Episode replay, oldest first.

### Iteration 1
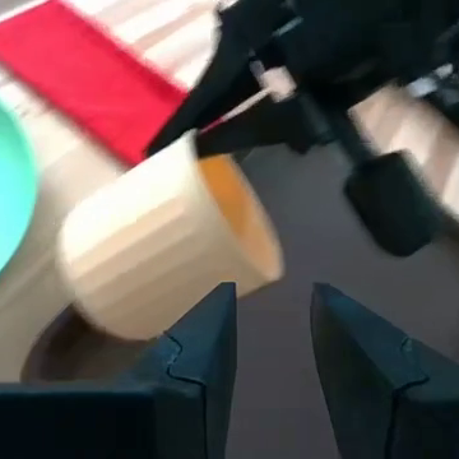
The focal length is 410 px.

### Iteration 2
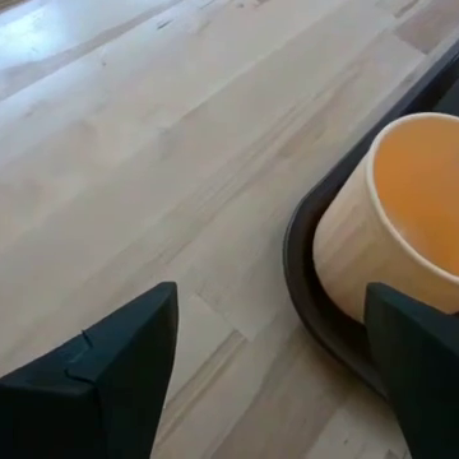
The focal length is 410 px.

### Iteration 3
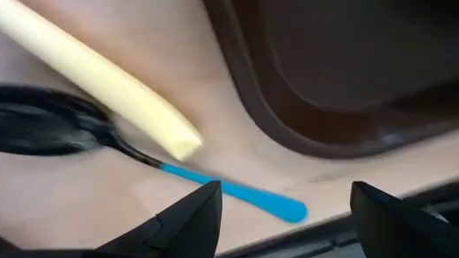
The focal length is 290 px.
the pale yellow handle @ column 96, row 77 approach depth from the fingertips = 0.033 meters.
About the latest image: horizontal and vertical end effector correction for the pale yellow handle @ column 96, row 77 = Left: 0.086 meters, then up: 0.041 meters.
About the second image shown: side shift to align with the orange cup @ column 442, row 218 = Right: 0.103 meters.
